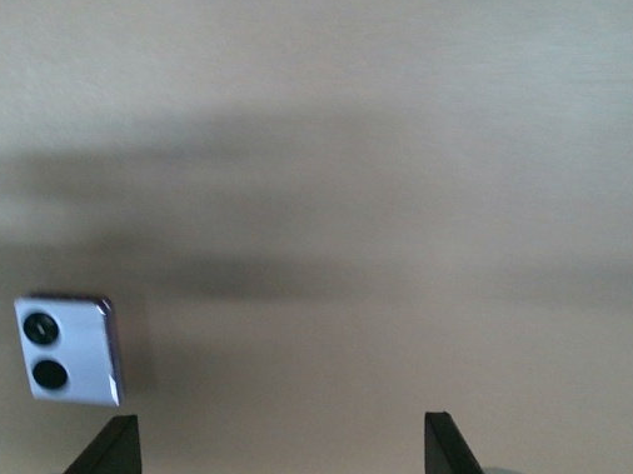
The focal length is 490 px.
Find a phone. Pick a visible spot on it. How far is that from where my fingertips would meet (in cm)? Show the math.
Where the fingertips would meet: pixel (282, 422), depth ≈ 16.4 cm
Phone: pixel (66, 350), depth ≈ 37.0 cm
Forward = object depth - fingertip depth = 37.0 - 16.4 = 20.6 cm
Right of the fingertips ≈ -18.0 cm
Down from the fingertips ≈ 2.1 cm
Distance = √(forward² + right² + down²) = √(20.6² + (-18.0)² + 2.1²) = 27.4 cm
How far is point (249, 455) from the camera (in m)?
0.389
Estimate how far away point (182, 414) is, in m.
0.389
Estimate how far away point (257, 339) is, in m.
0.358
